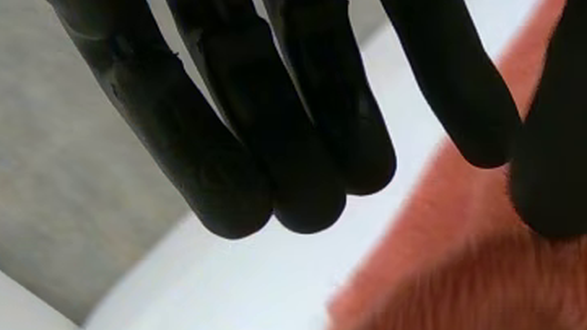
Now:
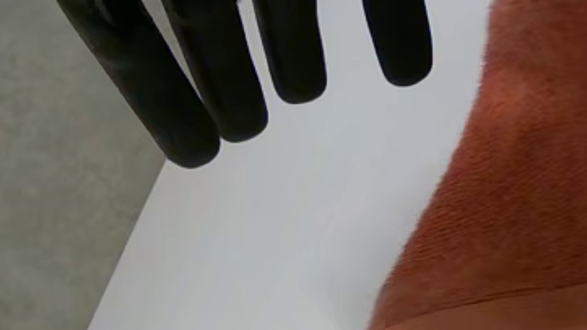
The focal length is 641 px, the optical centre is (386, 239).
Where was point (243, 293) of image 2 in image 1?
[287, 258]
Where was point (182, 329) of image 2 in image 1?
[225, 272]
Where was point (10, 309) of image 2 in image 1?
[100, 198]
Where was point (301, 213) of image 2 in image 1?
[371, 202]
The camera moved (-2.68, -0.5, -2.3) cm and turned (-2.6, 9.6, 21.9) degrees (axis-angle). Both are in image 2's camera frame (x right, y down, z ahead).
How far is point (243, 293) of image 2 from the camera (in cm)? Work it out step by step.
In image 1: (287, 258)
Lens distortion: small
With the camera's turn undone = (287, 258) rotated by (2.6, -9.6, -21.9) degrees = (185, 287)
Disparity in x = 185 - 243 = -58 px
Pixels from centre = 185 - 386 = -201 px
Depth = (focal length * move right - pixels from centre * move ahead) / disparity = (641 * (-2.68) - (-201) * (-2.3)) / (-58) = (-1717.88 - 462.3) / (-58) = -2180.18 / (-58) = 37.6 cm
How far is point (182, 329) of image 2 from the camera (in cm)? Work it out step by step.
In image 1: (225, 272)
Lens distortion: small
With the camera's turn undone = (225, 272) rotated by (2.6, -9.6, -21.9) degrees = (128, 326)
Disparity in x = 128 - 182 = -54 px
Pixels from centre = 128 - 386 = -258 px
Depth = (focal length * move right - pixels from centre * move ahead) / disparity = (641 * (-2.68) - (-258) * (-2.3)) / (-54) = (-1717.88 - 593.4) / (-54) = -2311.28 / (-54) = 42.8 cm
